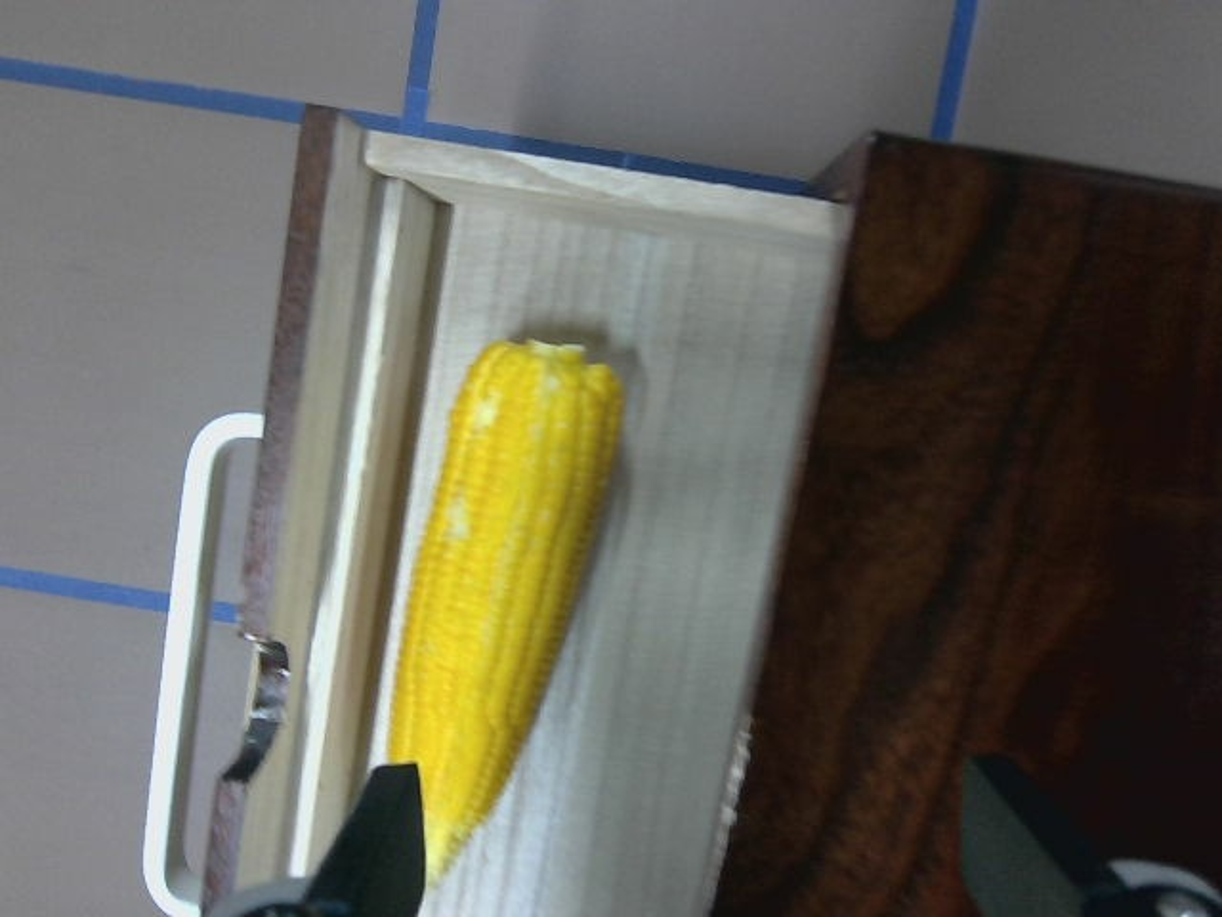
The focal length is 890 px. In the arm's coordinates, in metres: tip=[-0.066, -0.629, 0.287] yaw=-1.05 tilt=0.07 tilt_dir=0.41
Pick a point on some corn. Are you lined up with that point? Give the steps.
Corn: pixel (537, 411)
Going straight down, the gripper lands at: (649, 589)
Gap right in the image ≈ -0.036 m
Gap up in the image ≈ 0.069 m
Image right, in the arm's axes = (cos(yaw), sin(yaw)) = (cos(-1.05), sin(-1.05)) = (0.498, -0.867)
Image up, in the arm's axes = (-sin(yaw), cos(yaw)) = (0.867, 0.498)
Move = gap right × image right + gap up × image up = -0.036 × (0.498, -0.867) + 0.069 × (0.867, 0.498) = (0.042, 0.066) m
Goal = tip + move = (-0.066, -0.629) + (0.042, 0.066) = (-0.024, -0.563) m
Length of the move = √(0.042² + 0.066²) = 0.078 m
Lined up (within 0.02 m)? 0.078 ≥ 0.02, so no
